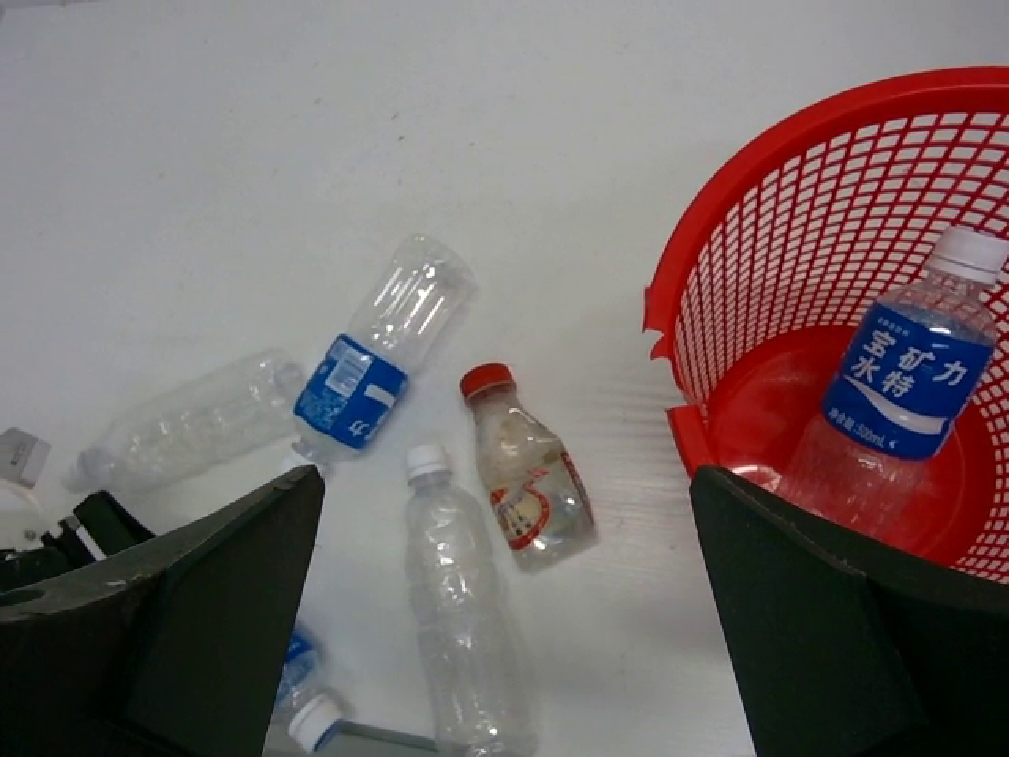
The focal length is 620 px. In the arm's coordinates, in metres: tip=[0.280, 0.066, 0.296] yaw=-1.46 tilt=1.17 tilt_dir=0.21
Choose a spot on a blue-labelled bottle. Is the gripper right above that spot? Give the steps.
Blue-labelled bottle: at (349, 398)
Where the gripper would land: (604, 550)
Offset right in the image ≈ -0.169 m
Offset up in the image ≈ 0.104 m
Image right, in the arm's axes = (cos(yaw), sin(yaw)) = (cos(-1.46), sin(-1.46)) = (0.111, -0.994)
Image up, in the arm's axes = (-sin(yaw), cos(yaw)) = (0.994, 0.111)
Move = offset right * image right + offset up * image up = -0.169 * (0.111, -0.994) + 0.104 * (0.994, 0.111) = (0.085, 0.180) m
Target = tip + move = (0.280, 0.066) + (0.085, 0.180) = (0.365, 0.246) m
Distance to move = sqrt(0.085^2 + 0.180^2) = 0.199 m
Lined up (within 0.02 m)? 0.199 >= 0.02, so no
